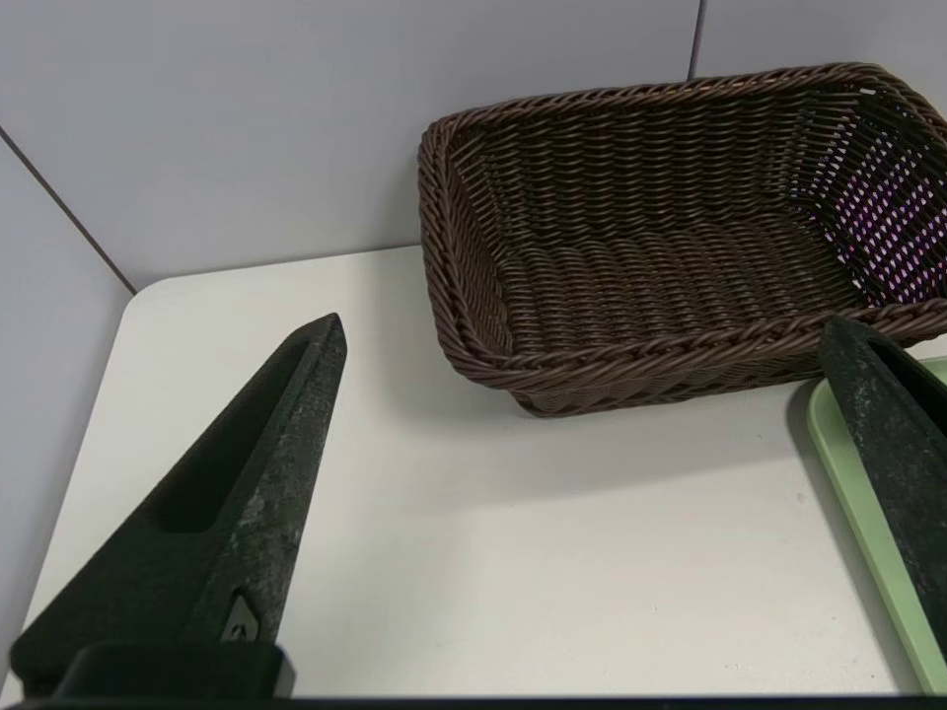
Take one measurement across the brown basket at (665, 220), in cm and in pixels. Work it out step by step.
Physical size: about 18.8 cm
Edge pixels: (715, 79), (753, 386)
Apparent size = sqrt((753 - 715)^2 + (386 - 79)^2) = 309 px
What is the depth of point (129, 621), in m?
0.061
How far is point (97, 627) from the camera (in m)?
0.061
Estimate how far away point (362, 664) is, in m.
0.302
